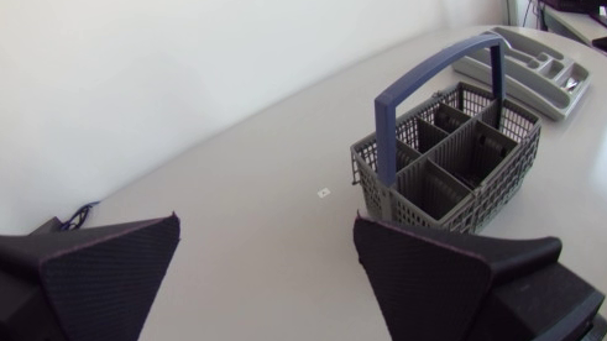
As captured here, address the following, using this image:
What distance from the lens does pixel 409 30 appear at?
32.84 inches

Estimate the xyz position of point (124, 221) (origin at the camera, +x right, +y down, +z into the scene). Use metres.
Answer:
(-0.410, 0.128, 0.548)

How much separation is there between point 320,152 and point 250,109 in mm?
298

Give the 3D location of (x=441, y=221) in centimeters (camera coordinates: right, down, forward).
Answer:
(12.2, 4.6, 22.2)

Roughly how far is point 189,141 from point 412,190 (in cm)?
59.6

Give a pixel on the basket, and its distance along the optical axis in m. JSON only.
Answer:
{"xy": [450, 159], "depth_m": 0.308}

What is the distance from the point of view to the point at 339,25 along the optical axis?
723mm

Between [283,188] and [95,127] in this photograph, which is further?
[95,127]

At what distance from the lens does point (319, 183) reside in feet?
1.550

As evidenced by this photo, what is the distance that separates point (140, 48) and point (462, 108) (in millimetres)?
666

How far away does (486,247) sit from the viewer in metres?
0.053

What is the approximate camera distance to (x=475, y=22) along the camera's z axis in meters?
0.952

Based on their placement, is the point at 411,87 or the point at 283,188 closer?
the point at 411,87

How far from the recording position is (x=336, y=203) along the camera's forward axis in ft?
1.407

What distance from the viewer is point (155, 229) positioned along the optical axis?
0.079 metres

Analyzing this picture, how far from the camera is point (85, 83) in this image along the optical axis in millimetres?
500

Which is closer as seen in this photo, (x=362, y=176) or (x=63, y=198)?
(x=362, y=176)

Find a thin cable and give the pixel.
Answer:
[84, 211]

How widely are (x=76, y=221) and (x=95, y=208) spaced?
76mm
